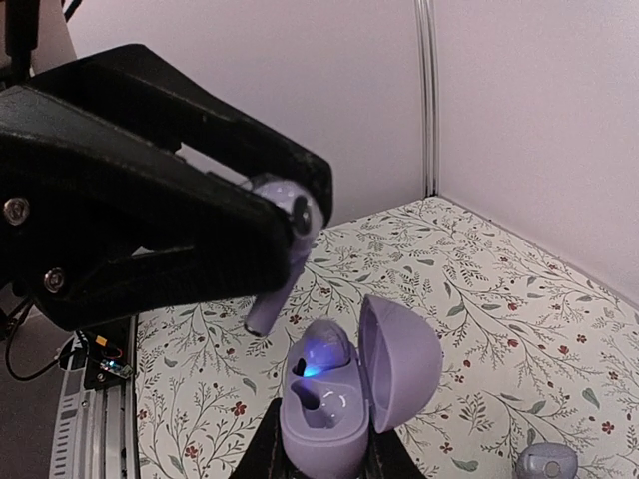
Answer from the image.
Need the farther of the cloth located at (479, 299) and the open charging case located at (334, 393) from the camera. That would be the cloth.
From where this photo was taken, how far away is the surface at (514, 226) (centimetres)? About 62.6 centimetres.
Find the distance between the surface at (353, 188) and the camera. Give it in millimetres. The depth is 783 millimetres.
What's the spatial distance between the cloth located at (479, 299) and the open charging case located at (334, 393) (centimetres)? That's roughly 45.7 centimetres.
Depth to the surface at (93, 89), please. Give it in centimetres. It's about 6.9 centimetres away.
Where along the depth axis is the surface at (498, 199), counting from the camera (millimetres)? I'd estimate 652 millimetres.
